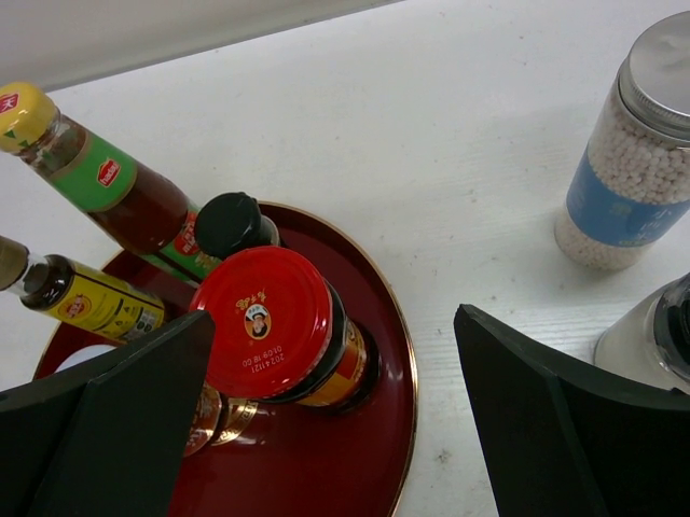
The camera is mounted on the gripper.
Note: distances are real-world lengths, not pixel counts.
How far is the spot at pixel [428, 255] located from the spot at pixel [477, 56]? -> Approx. 200 mm
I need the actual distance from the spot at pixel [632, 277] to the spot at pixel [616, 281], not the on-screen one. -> Approx. 10 mm
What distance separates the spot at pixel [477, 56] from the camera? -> Approx. 381 mm
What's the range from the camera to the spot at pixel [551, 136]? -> Approx. 332 mm
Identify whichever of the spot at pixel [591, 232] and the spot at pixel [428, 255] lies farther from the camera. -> The spot at pixel [428, 255]
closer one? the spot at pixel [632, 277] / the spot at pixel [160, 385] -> The spot at pixel [160, 385]
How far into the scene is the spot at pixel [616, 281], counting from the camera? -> Approx. 278 mm
